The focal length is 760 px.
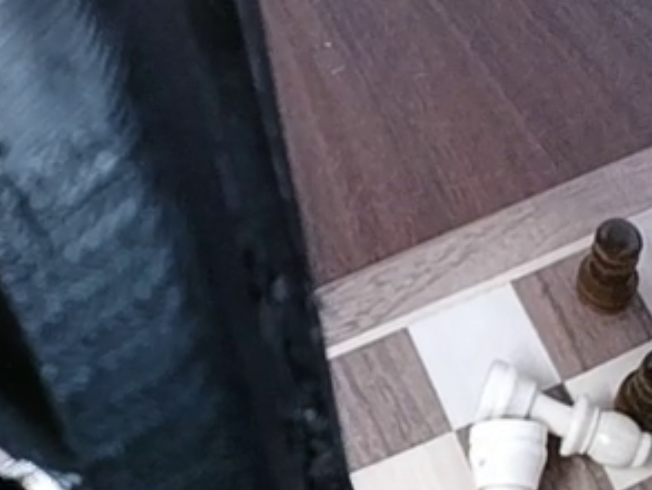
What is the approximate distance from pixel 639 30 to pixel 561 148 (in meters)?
0.065

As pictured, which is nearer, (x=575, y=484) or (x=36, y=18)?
(x=36, y=18)

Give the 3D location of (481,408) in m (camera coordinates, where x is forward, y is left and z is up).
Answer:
(0.166, -0.036, -0.036)

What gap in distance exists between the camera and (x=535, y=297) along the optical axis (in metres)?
0.192

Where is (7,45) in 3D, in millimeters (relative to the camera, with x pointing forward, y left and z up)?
(28, 13, 8)

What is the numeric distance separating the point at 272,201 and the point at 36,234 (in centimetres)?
2.5

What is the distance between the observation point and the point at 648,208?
7.80 inches

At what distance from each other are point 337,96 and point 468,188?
0.204 ft

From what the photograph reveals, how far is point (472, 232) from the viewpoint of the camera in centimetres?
20.5

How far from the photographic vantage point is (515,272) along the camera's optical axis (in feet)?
0.646

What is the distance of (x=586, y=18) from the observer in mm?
268

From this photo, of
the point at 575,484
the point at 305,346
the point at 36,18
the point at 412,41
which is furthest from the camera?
the point at 412,41

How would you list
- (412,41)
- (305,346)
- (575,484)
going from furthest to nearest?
(412,41) → (575,484) → (305,346)

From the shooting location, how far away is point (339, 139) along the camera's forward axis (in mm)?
263

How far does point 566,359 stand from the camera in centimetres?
18.2

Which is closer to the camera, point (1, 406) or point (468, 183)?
point (1, 406)

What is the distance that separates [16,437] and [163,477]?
1.35 inches

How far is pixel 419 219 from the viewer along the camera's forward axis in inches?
9.46

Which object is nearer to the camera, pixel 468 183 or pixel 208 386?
pixel 208 386

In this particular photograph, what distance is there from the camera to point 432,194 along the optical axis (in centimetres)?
24.4

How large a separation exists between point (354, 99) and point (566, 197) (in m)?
0.095

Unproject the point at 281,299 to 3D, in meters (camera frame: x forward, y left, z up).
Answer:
(0.054, 0.003, -0.004)
